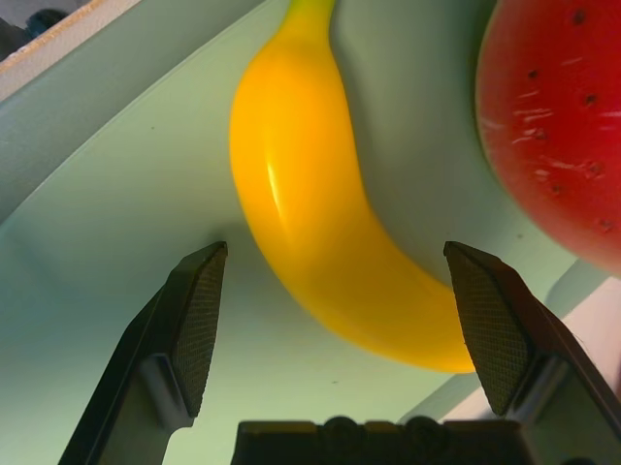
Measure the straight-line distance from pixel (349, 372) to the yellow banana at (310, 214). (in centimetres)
8.7cm
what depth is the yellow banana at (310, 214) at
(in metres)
0.119m
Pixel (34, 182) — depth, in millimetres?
110mm
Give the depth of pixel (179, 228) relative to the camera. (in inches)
5.0in
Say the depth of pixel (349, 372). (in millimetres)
170mm
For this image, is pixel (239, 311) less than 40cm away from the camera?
Yes
